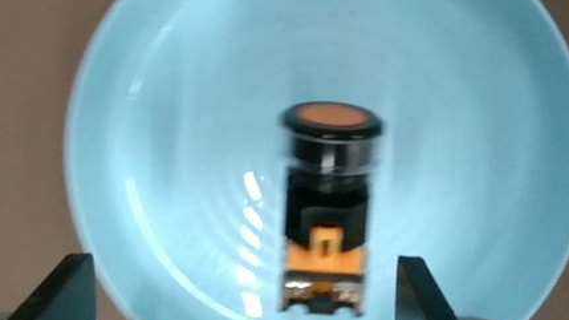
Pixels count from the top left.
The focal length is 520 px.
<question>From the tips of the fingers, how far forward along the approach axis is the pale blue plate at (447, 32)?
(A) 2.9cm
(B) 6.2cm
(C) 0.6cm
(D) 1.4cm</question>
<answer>A</answer>
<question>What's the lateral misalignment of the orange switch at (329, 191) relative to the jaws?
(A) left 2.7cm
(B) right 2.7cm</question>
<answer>B</answer>
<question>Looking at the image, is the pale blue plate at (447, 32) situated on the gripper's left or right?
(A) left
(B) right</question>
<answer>B</answer>
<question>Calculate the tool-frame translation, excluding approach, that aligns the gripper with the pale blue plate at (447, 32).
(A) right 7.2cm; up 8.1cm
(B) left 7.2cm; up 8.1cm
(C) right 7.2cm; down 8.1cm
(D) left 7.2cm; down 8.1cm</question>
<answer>A</answer>
